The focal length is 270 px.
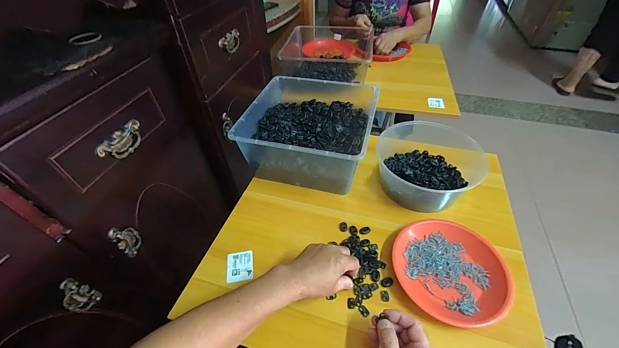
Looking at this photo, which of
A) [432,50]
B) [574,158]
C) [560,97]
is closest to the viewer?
[432,50]

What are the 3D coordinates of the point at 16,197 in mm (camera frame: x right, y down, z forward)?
(-393, 32, 357)

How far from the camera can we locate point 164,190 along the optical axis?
0.678 meters

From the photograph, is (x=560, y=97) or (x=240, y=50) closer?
(x=240, y=50)

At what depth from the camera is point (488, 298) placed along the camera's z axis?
17.76 inches

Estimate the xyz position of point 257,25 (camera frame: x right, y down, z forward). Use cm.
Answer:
(-15.3, -43.9, 78.9)

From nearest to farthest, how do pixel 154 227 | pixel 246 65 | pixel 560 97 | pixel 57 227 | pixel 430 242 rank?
1. pixel 57 227
2. pixel 430 242
3. pixel 154 227
4. pixel 246 65
5. pixel 560 97

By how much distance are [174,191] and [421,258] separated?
2.001ft

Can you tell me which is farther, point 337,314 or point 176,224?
point 176,224

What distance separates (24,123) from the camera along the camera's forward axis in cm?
32.5

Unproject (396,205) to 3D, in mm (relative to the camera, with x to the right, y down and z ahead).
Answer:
(208, 74, 635)

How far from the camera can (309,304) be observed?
0.457 m

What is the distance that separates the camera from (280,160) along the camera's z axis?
0.617 meters

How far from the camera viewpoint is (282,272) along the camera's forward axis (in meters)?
0.408

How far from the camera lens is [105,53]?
40.7 cm

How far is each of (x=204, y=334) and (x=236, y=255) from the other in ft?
0.675

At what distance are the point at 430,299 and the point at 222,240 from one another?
16.12 inches

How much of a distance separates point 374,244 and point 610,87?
2.325 m

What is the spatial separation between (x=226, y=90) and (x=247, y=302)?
0.528 m

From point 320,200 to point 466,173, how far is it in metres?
0.354

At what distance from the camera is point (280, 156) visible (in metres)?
0.612

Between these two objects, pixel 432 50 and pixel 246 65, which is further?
pixel 432 50

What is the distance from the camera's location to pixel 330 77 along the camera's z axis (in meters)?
1.012
